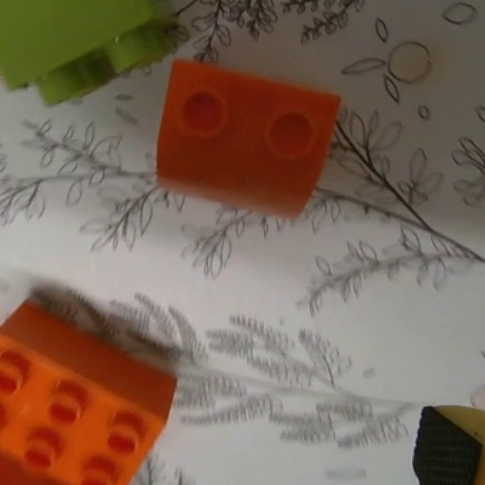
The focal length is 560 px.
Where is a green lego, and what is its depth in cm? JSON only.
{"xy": [63, 7], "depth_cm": 9.7}
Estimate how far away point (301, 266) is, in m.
0.140
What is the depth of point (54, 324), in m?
0.148
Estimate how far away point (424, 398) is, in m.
0.146
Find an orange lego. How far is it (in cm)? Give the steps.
Location: (248, 136)
Edges: (161, 120), (324, 159)
Apparent span = sqrt((324 - 161)^2 + (159 - 120)^2) = 168 px
True span ≈ 3.1 cm
Distance = focal length * true span / apparent span = 560 * 3.1 / 168 = 10.3 cm
